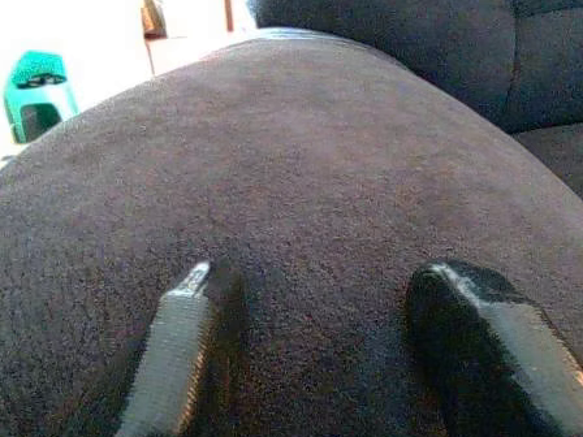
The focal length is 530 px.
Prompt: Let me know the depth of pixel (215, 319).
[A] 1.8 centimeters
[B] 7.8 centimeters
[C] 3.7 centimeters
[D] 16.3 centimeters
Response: [B]

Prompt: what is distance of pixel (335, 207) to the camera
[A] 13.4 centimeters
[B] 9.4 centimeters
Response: [A]

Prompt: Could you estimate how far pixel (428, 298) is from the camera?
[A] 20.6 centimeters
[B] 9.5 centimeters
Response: [B]

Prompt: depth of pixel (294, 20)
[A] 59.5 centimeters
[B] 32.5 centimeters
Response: [A]

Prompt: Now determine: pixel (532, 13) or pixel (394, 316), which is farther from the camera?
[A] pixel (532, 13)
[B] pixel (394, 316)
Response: [A]

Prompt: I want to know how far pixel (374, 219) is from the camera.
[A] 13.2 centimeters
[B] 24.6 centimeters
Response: [A]

